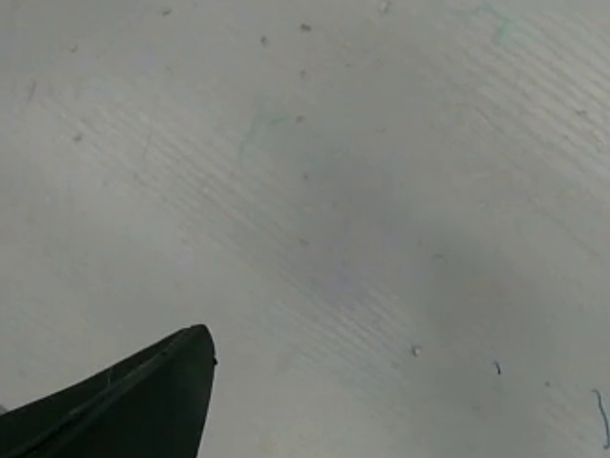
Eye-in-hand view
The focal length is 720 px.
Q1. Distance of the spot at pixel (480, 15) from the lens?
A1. around 24.5cm

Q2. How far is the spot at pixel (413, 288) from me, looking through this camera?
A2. around 26.0cm

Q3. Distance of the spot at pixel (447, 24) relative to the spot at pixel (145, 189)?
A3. around 12.4cm

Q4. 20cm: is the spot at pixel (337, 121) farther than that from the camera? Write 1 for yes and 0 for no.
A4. 1

